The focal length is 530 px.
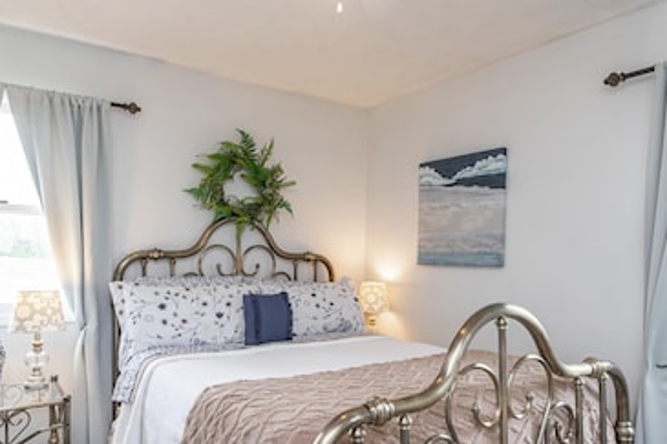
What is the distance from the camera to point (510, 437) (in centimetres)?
180

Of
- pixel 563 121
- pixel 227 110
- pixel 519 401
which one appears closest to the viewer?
pixel 519 401

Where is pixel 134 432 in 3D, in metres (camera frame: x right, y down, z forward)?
(-0.94, 1.00, 2.46)

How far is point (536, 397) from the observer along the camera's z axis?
6.32 feet

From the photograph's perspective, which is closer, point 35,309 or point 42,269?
point 35,309

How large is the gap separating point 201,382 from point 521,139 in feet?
7.59

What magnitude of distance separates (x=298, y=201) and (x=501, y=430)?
265 cm

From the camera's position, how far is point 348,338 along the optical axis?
328 cm

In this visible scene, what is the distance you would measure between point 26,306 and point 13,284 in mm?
529

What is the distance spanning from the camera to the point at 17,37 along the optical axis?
3117 millimetres

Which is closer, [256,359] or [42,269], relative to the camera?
[256,359]

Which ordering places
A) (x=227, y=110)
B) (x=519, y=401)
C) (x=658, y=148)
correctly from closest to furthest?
(x=519, y=401) → (x=658, y=148) → (x=227, y=110)

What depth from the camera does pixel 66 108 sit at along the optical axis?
3.15m

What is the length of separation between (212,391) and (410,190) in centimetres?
246

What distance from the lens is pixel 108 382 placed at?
3101mm

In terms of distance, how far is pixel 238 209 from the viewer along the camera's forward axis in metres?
3.72

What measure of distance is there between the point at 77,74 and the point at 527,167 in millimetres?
2726

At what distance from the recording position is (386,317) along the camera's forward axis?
4196 millimetres

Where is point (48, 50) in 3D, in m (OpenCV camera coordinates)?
(-1.63, -0.97, 3.20)

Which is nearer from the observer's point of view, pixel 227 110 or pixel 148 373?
pixel 148 373

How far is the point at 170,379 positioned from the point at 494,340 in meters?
2.03

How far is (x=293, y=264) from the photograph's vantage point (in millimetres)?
4016

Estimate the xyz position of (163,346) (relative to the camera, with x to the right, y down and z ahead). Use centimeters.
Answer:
(-93, 69, 288)
